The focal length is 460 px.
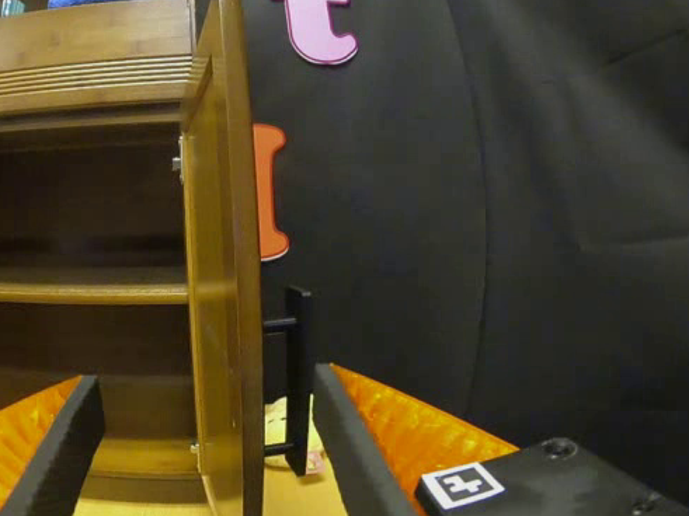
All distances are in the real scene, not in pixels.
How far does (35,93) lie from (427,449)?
0.525 m

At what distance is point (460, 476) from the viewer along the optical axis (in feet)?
0.285

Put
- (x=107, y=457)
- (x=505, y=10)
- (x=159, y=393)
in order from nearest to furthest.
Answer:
1. (x=107, y=457)
2. (x=159, y=393)
3. (x=505, y=10)

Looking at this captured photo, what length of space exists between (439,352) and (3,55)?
110.0 centimetres

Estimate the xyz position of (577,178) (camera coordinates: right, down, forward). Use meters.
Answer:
(0.501, -0.155, 0.845)

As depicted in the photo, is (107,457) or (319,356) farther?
(319,356)

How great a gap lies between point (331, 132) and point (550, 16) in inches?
24.54

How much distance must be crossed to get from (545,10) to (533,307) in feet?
2.445

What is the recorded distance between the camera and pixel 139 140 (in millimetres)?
590

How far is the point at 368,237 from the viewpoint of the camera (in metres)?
1.025

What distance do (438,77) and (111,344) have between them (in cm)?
103.6

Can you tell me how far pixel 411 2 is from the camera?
1.031 meters

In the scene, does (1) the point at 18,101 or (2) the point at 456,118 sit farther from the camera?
(2) the point at 456,118

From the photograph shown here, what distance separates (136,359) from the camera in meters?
0.812

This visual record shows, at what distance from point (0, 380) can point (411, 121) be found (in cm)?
113.6

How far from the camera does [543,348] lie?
0.923 metres

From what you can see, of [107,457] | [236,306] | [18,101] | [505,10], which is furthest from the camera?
[505,10]

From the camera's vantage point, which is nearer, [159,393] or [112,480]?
[112,480]

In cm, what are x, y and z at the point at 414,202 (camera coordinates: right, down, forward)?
(16.8, -14.0, 104.6)

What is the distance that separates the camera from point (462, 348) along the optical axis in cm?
108.8

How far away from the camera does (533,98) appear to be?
36.38 inches

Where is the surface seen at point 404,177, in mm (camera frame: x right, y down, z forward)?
(147, -206, 1035)

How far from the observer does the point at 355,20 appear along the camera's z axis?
98.3 centimetres
